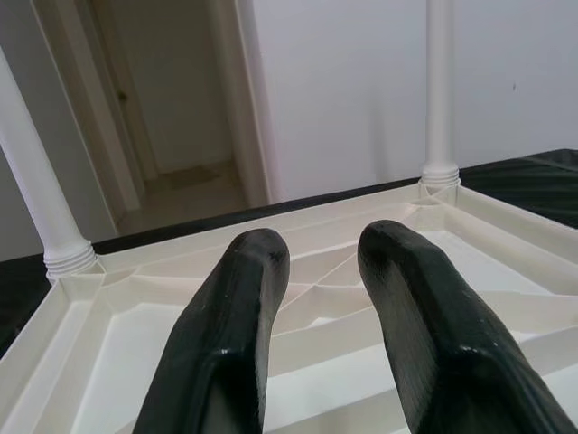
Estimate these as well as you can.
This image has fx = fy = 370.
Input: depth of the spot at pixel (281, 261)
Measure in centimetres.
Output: 8.8 centimetres
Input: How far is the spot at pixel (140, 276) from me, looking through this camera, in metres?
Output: 0.364 metres
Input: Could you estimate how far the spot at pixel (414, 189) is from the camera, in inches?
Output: 19.5 inches
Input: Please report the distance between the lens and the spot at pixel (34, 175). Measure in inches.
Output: 13.9 inches
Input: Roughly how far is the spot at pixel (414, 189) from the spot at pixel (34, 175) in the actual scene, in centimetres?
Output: 43.5 centimetres
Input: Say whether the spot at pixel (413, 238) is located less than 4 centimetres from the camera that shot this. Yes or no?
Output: No
